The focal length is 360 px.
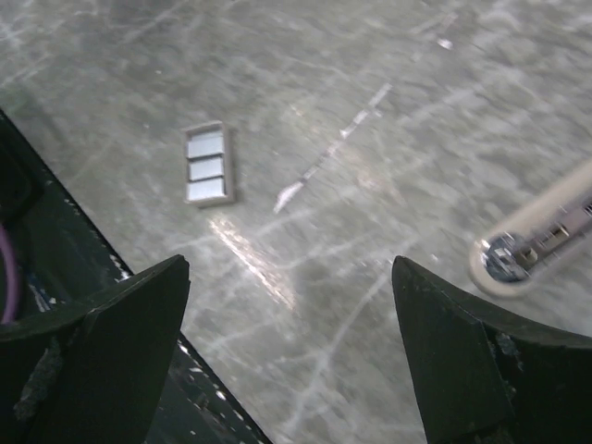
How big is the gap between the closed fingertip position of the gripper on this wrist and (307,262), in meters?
0.081

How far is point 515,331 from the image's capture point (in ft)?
0.242

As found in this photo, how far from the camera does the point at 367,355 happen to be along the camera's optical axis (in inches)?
8.33

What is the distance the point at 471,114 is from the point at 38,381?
0.235m

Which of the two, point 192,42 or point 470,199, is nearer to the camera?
point 470,199

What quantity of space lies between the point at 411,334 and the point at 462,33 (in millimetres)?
200

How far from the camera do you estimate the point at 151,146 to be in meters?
0.272

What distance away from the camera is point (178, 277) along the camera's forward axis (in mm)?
136

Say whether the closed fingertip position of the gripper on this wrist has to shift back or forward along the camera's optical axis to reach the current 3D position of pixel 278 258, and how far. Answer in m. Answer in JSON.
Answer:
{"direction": "forward", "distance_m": 0.085}

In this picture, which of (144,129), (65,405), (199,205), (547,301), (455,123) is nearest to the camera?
(65,405)

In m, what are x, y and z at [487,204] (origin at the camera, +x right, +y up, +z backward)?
(0.106, 0.009, -0.209)

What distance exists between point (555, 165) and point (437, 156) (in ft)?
0.210

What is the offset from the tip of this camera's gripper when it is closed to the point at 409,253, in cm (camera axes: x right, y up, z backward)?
(6.8, -0.2, -6.6)

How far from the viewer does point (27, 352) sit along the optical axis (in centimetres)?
6.3

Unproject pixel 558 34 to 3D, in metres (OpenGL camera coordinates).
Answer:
(0.152, 0.110, -0.215)

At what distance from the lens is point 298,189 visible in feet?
0.782

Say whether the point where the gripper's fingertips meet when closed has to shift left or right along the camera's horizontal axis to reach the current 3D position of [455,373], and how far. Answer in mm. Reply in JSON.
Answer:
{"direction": "right", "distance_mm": 42}

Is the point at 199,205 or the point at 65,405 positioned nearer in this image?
the point at 65,405

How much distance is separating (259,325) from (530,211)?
0.173 m

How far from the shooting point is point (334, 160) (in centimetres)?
23.6

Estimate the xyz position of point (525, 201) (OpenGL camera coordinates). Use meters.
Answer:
(0.126, 0.011, -0.205)

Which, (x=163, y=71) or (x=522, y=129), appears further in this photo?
(x=163, y=71)

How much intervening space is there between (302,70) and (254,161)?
0.071m

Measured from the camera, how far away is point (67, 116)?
0.297 metres

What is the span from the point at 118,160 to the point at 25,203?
85 mm

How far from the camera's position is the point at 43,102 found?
1.004 feet

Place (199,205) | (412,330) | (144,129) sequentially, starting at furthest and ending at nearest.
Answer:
(144,129) → (199,205) → (412,330)
